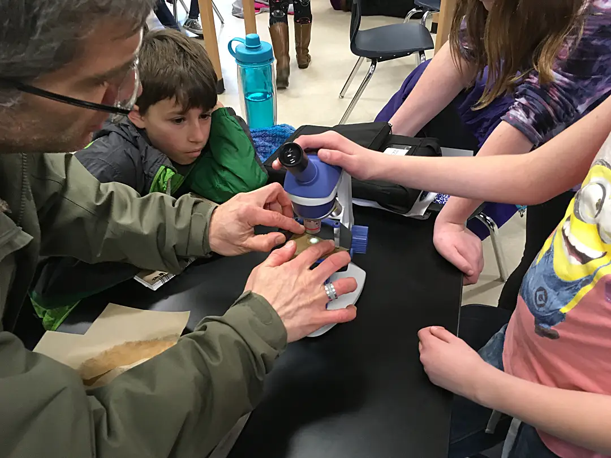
[INFO] sensor-to-plastic water bottle located at <256, 80> distance: 168 cm.
[INFO] the blue and white microscope located at <326, 212> depth (from camera): 85 cm.
[INFO] the black eyepiece tube located at <297, 161> range from camera: 80 cm.
[INFO] Euclidean distance the blue folded cloth located at <270, 139> to the black eyepiece tube located at <297, 161>: 65 cm.
[INFO] d(the blue and white microscope located at <326, 212>, the plastic water bottle located at <256, 80>): 91 cm.
[INFO] 3D dist the point at <69, 245> to the point at <176, 293>: 16 cm.
[INFO] camera distance the blue folded cloth located at <270, 139> minus the white paper located at <115, 341>: 59 cm.
